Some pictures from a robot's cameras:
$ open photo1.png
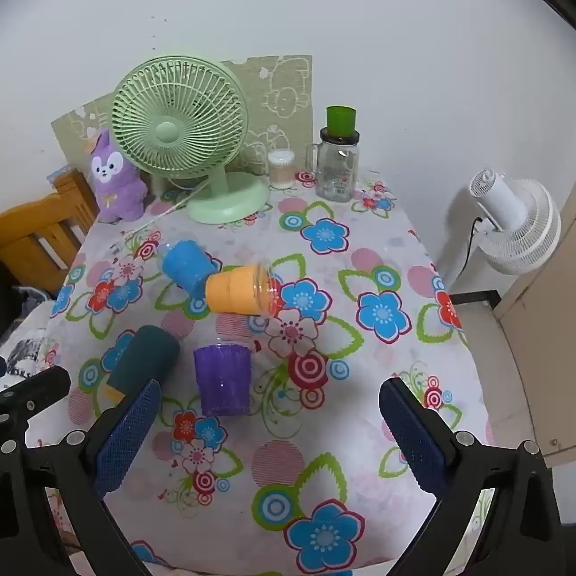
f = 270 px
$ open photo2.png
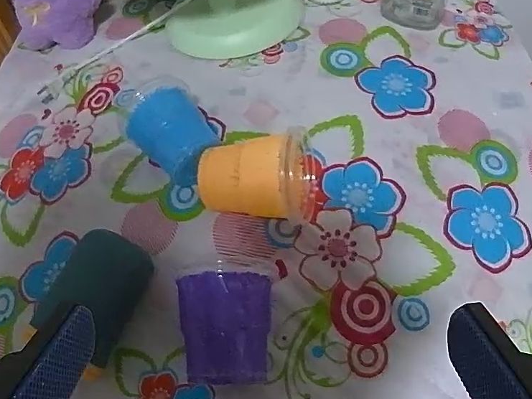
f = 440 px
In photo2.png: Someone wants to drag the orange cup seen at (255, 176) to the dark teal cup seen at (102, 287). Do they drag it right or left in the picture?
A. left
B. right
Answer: A. left
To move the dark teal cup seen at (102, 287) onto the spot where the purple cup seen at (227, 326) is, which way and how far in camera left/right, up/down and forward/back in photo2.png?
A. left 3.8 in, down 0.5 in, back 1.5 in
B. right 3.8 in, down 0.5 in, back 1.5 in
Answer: B. right 3.8 in, down 0.5 in, back 1.5 in
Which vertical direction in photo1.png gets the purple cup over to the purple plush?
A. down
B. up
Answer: B. up
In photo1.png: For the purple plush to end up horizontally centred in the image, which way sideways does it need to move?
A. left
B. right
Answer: B. right
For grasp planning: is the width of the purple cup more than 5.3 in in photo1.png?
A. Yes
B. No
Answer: B. No
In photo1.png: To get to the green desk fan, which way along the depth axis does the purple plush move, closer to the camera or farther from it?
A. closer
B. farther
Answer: A. closer
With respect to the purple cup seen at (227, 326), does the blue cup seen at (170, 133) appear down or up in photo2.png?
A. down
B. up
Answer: B. up
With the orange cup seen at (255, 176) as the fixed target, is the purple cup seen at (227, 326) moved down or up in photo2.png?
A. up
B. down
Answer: A. up
